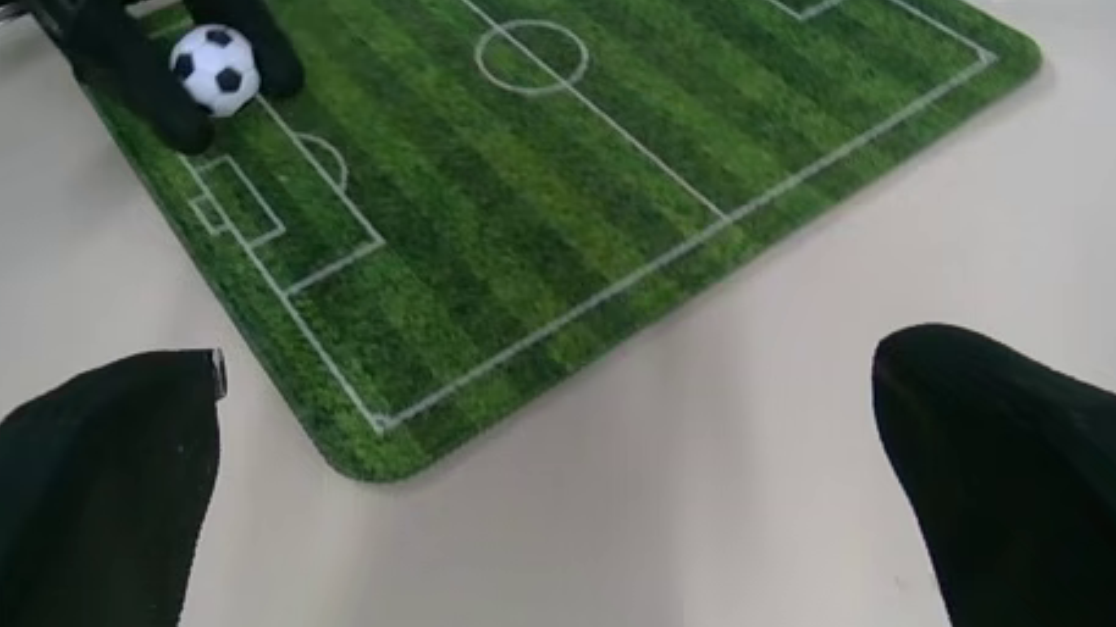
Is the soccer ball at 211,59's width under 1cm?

No

